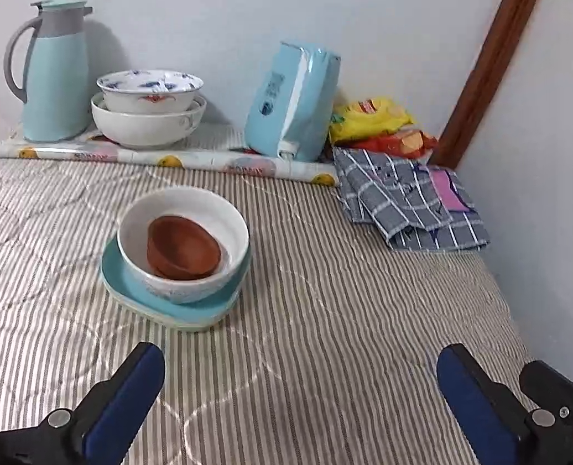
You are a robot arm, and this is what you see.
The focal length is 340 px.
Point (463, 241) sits 0.527m from the camera.
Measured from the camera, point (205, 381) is 0.275m away.
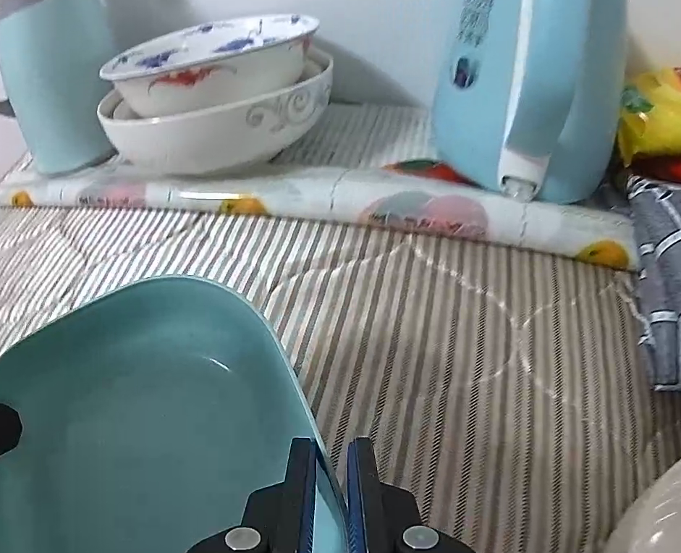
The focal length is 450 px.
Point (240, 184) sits 0.309m from the camera.
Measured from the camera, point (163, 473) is 0.138m away.
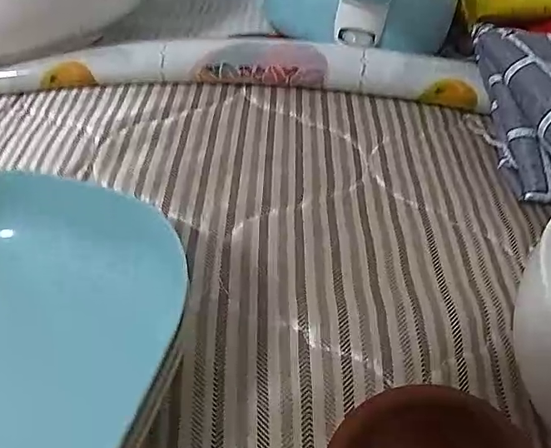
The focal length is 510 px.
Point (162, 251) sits 0.167m from the camera.
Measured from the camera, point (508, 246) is 0.247m away.
